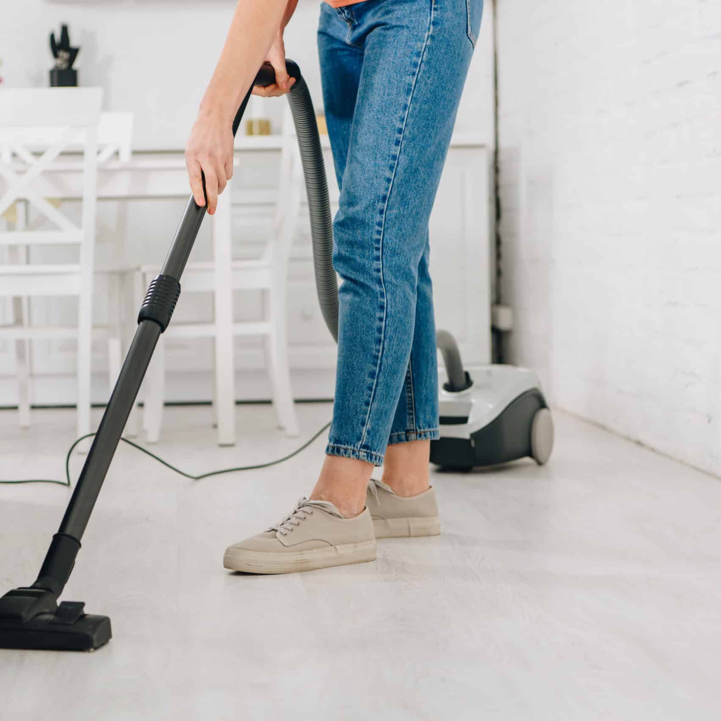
width (the vacuum hose at x=325, y=219) (m) ... 0.04
farther from camera (the vacuum floor nozzle at x=15, y=629 vs the beige sneaker at x=306, y=542) ... beige sneaker
the power cord at x=158, y=459 distance to camera (m) ... 3.09
